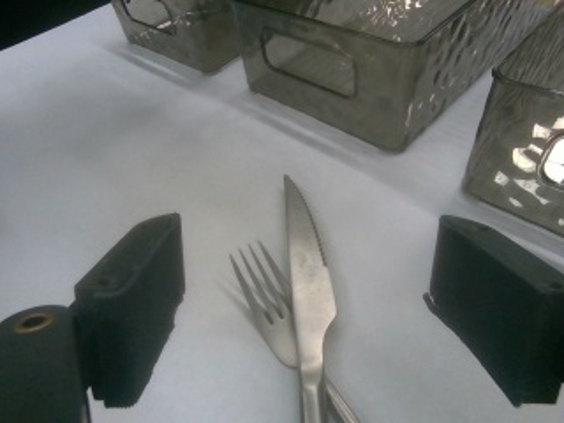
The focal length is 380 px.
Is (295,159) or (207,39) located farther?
(207,39)

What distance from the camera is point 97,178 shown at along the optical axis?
277 millimetres

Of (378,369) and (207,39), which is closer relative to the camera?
(378,369)

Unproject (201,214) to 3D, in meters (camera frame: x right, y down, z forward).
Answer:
(-0.051, 0.002, 0.243)

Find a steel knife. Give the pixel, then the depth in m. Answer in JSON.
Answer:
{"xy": [309, 282], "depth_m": 0.187}

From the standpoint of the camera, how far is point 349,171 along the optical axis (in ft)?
0.829

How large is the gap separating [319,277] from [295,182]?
0.268 ft

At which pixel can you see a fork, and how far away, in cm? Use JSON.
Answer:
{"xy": [263, 295], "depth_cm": 19.5}

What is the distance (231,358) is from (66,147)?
23.2cm

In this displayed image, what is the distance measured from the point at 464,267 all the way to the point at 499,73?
0.127 m

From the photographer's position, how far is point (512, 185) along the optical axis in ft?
0.662

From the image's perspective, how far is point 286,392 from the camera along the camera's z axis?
0.168 m

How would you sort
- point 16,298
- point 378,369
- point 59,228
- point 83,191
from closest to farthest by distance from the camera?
point 378,369
point 16,298
point 59,228
point 83,191

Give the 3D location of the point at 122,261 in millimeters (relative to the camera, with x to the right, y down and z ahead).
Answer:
(-32, 10, 75)

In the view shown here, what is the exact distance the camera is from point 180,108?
32.5cm

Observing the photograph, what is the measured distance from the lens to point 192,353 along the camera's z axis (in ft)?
0.605

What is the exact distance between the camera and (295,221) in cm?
21.8

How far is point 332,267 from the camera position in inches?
8.16

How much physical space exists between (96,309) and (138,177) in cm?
22.4
